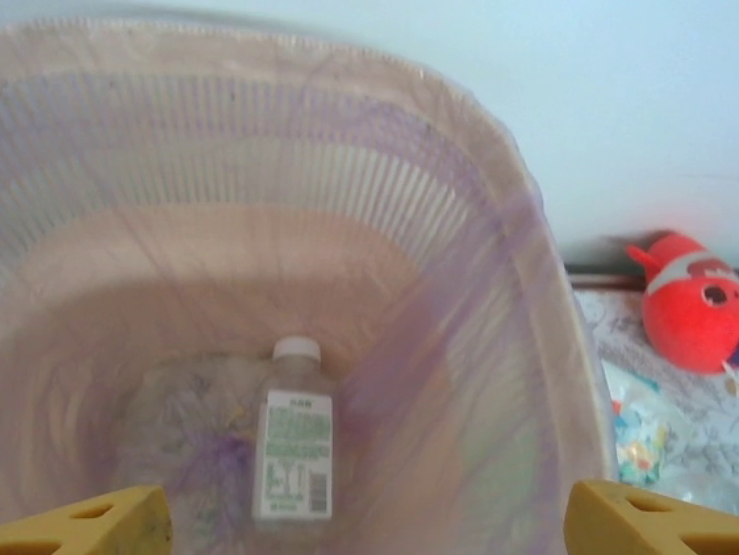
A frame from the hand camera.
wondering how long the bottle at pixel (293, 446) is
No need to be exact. 15 cm
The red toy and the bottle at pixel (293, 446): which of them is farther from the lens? the red toy
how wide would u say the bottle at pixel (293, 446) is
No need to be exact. 6 cm
